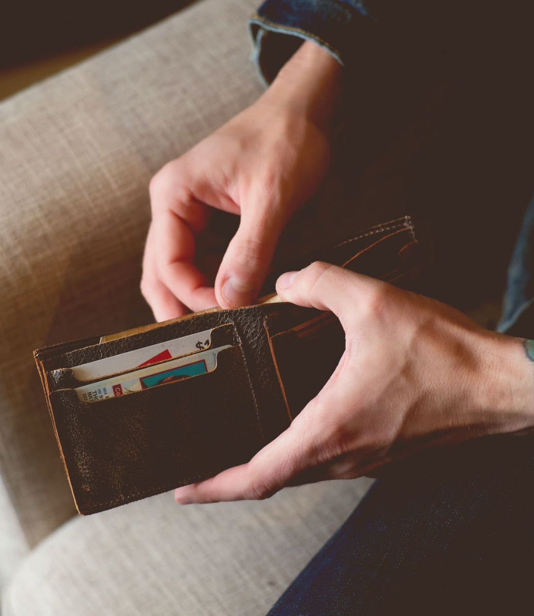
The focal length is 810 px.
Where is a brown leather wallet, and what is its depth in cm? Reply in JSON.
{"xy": [212, 398], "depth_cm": 40.8}
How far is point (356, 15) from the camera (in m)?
0.475
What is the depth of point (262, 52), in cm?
50.4
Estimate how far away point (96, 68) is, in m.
0.526
